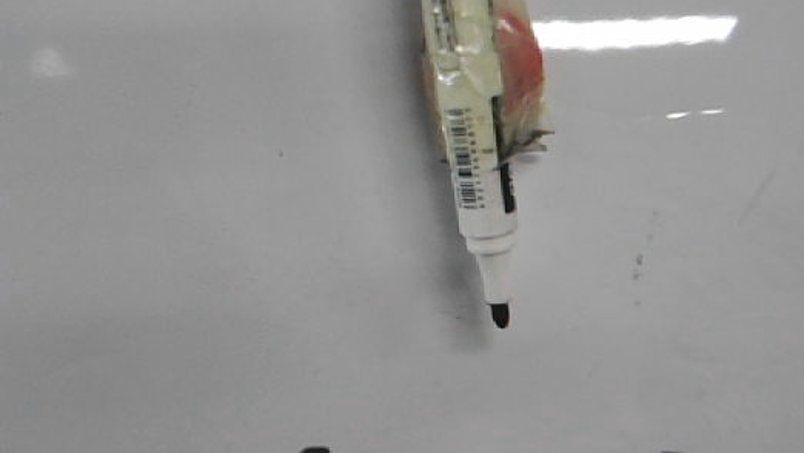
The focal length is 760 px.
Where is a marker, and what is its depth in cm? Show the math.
Position in the image: (459, 30)
Endpoints: (444, 140), (502, 133)
Apparent size = sqrt((502 - 444)**2 + (140 - 133)**2) = 58 px
Actual size ~ 1.4 cm
Depth = focal length * actual size / apparent size = 760 * 1.4 / 58 = 18.3 cm
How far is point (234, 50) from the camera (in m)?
0.189
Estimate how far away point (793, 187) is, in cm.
21.1
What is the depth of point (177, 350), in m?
0.208
